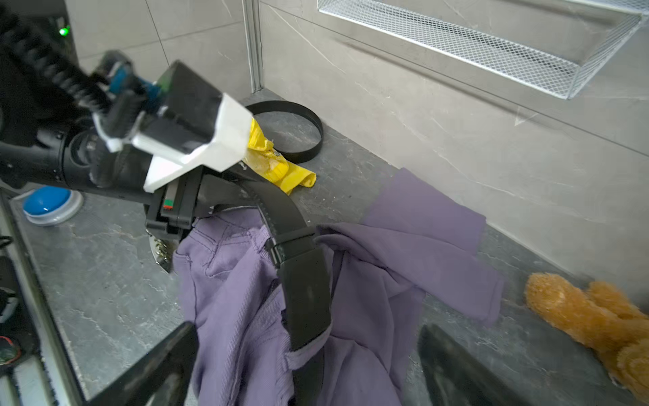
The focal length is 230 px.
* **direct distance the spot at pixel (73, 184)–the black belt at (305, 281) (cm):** 18.0
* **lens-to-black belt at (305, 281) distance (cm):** 15.4
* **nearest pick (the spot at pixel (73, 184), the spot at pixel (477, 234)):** spot at pixel (73, 184)
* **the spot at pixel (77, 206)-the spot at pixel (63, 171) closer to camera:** spot at pixel (63, 171)
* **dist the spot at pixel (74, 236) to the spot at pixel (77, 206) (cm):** 6.6
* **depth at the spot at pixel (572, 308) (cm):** 35.1
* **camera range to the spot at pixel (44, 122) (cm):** 14.9
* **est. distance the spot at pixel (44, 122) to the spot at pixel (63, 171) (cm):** 3.0
